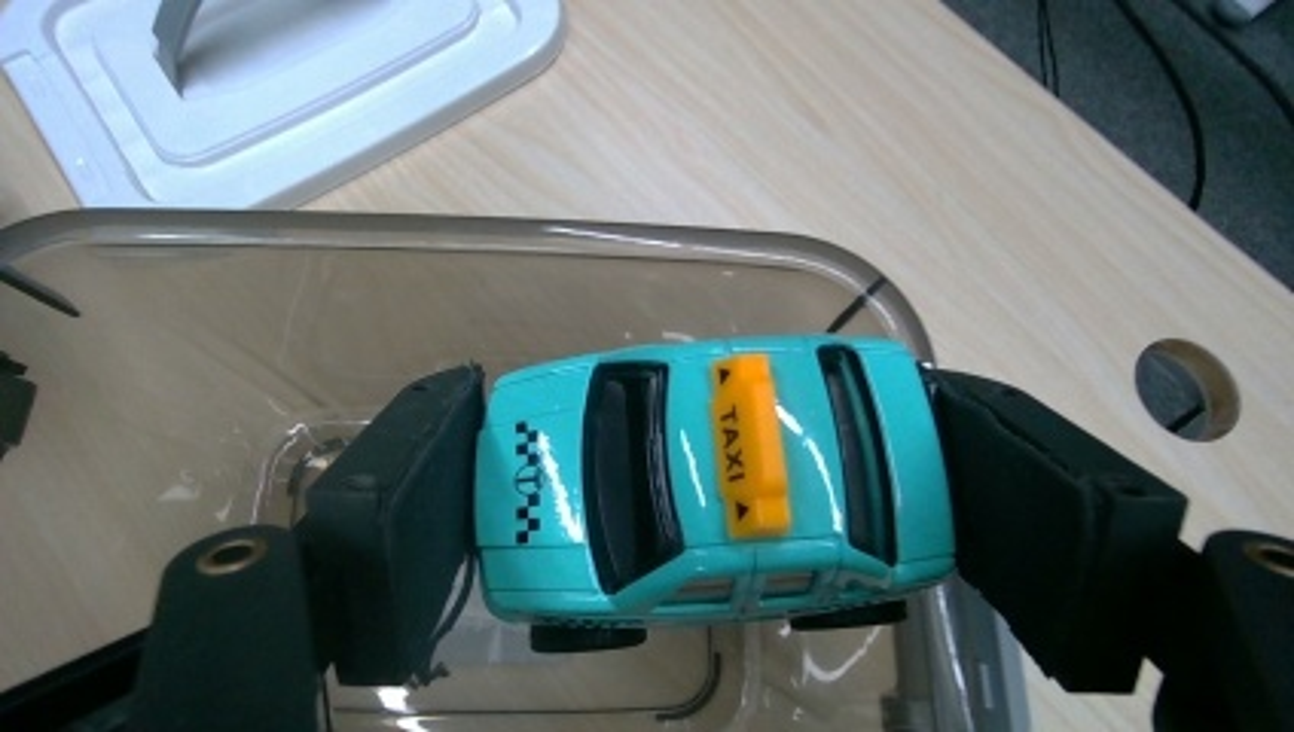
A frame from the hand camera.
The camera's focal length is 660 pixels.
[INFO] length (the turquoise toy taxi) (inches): 2.2
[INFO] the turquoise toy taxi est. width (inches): 1.2
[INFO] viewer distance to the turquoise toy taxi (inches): 2.8
